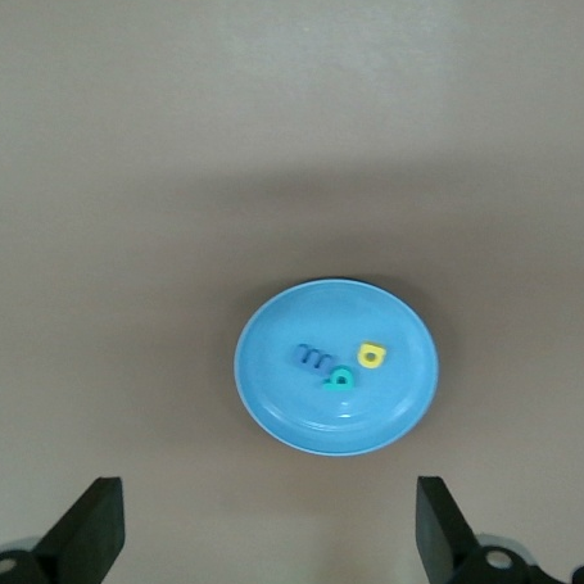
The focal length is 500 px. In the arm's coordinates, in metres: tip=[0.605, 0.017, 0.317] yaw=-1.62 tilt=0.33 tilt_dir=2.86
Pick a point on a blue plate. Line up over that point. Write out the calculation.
Blue plate: at (288, 410)
Where the gripper would land: (317, 228)
Gap right in the picture: about -0.033 m
Gap up in the picture: about -0.192 m
Picture right, in the arm's axes = (cos(yaw), sin(yaw)) = (cos(-1.62), sin(-1.62)) = (-0.049, -0.999)
Picture up, in the arm's axes = (-sin(yaw), cos(yaw)) = (0.999, -0.049)
Move = gap right * picture right + gap up * picture up = -0.033 * (-0.049, -0.999) + (-0.192) * (0.999, -0.049) = (-0.190, 0.042) m
Goal = tip + move = (0.605, 0.017) + (-0.190, 0.042) = (0.415, 0.059) m
Length of the move = sqrt((-0.190)^2 + 0.042^2) = 0.195 m
Lined up already (within 0.02 m)? 0.195 >= 0.02, so no
